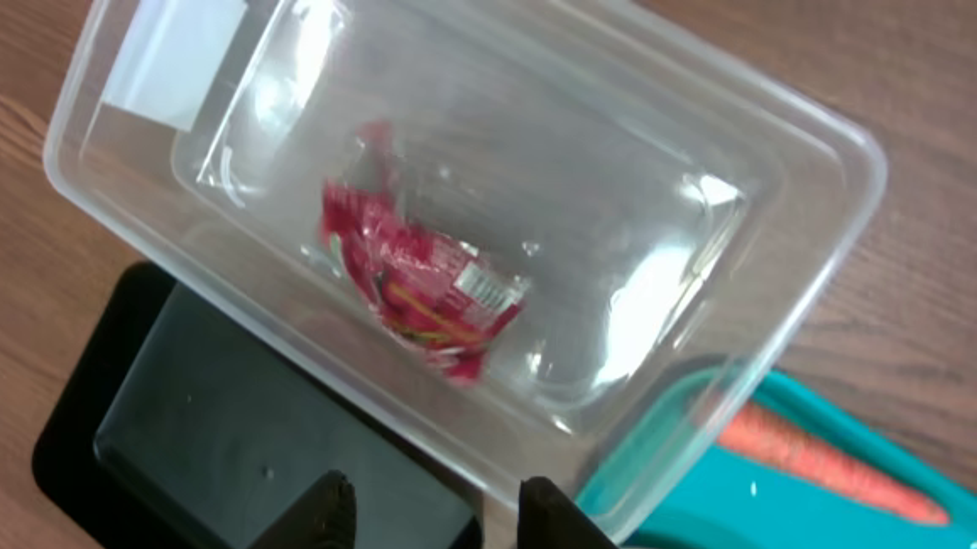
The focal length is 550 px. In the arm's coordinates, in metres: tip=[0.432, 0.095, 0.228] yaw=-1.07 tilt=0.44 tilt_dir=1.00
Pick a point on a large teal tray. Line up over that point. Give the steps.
Large teal tray: pixel (813, 548)
Where the gripper would land: (521, 336)
Offset right in the image ≈ 0.160 m
Offset up in the image ≈ -0.108 m
Image right, in the arm's axes = (cos(yaw), sin(yaw)) = (cos(-1.07), sin(-1.07)) = (0.480, -0.877)
Image up, in the arm's axes = (-sin(yaw), cos(yaw)) = (0.877, 0.480)
Move = offset right × image right + offset up × image up = 0.160 × (0.480, -0.877) + (-0.108) × (0.877, 0.480) = (-0.018, -0.192) m
New position = tip + move = (0.432, 0.095) + (-0.018, -0.192) = (0.414, -0.097) m
Distance to move = √((-0.018)² + (-0.192)²) = 0.193 m
Already lined up (within 0.02 m)? 0.193 ≥ 0.02, so no
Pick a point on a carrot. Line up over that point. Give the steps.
Carrot: pixel (764, 438)
Where the gripper would land: (521, 336)
Offset right in the image ≈ 0.124 m
Offset up in the image ≈ -0.043 m
Image right, in the arm's axes = (cos(yaw), sin(yaw)) = (cos(-1.07), sin(-1.07)) = (0.480, -0.877)
Image up, in the arm's axes = (-sin(yaw), cos(yaw)) = (0.877, 0.480)
Move = offset right × image right + offset up × image up = 0.124 × (0.480, -0.877) + (-0.043) × (0.877, 0.480) = (0.022, -0.129) m
New position = tip + move = (0.432, 0.095) + (0.022, -0.129) = (0.454, -0.034) m
Distance to move = √(0.022² + (-0.129)²) = 0.131 m
Already lined up (within 0.02 m)? 0.131 ≥ 0.02, so no
